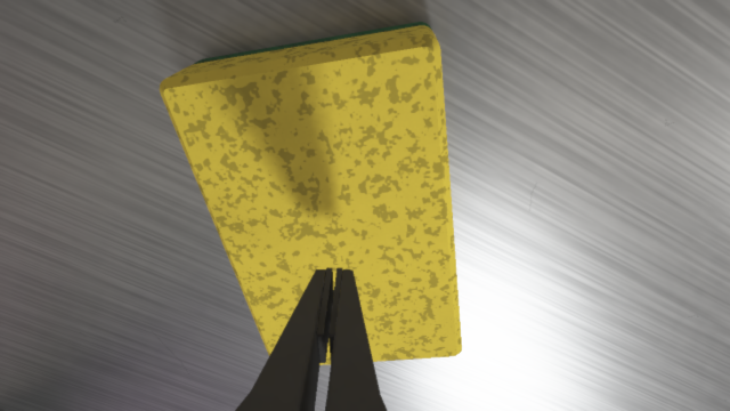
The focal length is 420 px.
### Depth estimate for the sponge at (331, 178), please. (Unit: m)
0.108 meters

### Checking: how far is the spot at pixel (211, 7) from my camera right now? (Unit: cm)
11.2 centimeters

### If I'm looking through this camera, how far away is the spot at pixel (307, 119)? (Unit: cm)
10.0 centimeters

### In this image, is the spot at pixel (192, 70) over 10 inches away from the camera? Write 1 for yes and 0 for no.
0

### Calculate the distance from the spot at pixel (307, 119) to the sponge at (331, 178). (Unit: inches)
0.7 inches

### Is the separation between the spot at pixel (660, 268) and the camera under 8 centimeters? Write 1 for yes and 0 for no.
0

